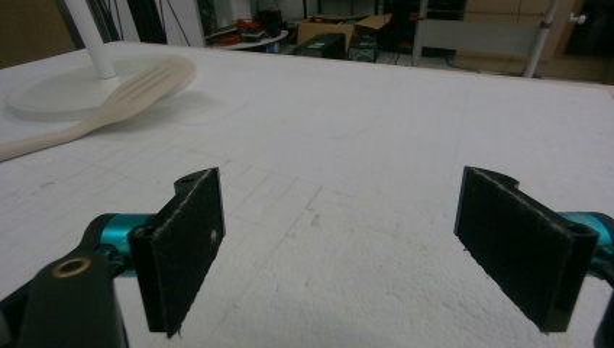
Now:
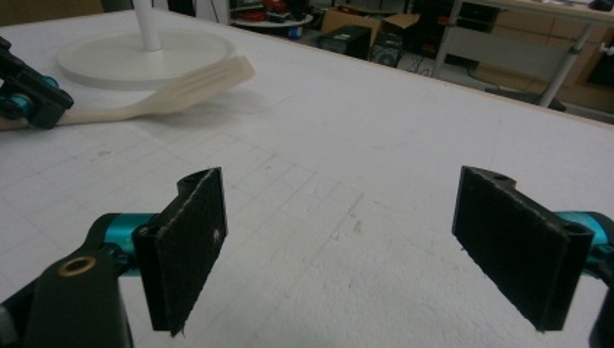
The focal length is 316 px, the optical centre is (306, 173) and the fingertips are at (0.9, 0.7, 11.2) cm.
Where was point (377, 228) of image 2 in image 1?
[337, 219]
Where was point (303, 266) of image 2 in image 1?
[254, 270]
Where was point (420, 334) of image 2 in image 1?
[385, 326]
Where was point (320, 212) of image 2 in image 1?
[275, 211]
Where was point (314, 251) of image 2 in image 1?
[268, 253]
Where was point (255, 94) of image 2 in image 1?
[213, 105]
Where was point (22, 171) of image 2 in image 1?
out of view
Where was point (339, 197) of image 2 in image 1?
[296, 193]
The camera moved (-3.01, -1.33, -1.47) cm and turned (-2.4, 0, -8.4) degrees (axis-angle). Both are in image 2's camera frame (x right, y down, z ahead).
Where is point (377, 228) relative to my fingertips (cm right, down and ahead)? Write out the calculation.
In image 1: (337, 219)
Lens distortion: small
With the camera's turn undone = (337, 219) rotated by (2.4, 0, 8.4) degrees = (331, 210)
Parallax in x = 331 - 377 = -46 px
Pixels from centre = 331 - 306 = 25 px
Depth = (focal length * move right - pixels from centre * move ahead) / parallax = (316 * (-3.01) - 25 * (-1.47)) / (-46) = (-951.16 - (-36.75)) / (-46) = -914.41 / (-46) = 19.9 cm
Right of the camera = (x - centre x) * depth / focal length = (377 - 306) * 19.9 / 316 = 4.5 cm
Down from the camera = (y - centre y) * depth / focal length = (228 - 173) * 19.9 / 316 = 3.5 cm
From the fingertips = (right, down, depth) - fingertips = (4.5, 3.5, 19.9) - (0.9, 0.7, 11.2) = (3.6, 2.8, 8.7) cm
If I closed now, would that point be between the fingertips? no
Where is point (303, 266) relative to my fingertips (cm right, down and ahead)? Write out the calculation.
In image 1: (254, 270)
Lens distortion: small
With the camera's turn undone = (254, 270) rotated by (2.4, 0, 8.4) degrees = (242, 247)
Parallax in x = 242 - 303 = -61 px
Pixels from centre = 242 - 306 = -64 px
Depth = (focal length * move right - pixels from centre * move ahead) / parallax = (316 * (-3.01) - (-64) * (-1.47)) / (-61) = (-951.16 - 94.08) / (-61) = -1045.24 / (-61) = 17.1 cm
Right of the camera = (x - centre x) * depth / focal length = (303 - 306) * 17.1 / 316 = -0.2 cm
Down from the camera = (y - centre y) * depth / focal length = (266 - 173) * 17.1 / 316 = 5.0 cm
From the fingertips = (right, down, depth) - fingertips = (-0.2, 5.0, 17.1) - (0.9, 0.7, 11.2) = (-1.1, 4.3, 5.9) cm
If I closed now, would that point be between the fingertips? no
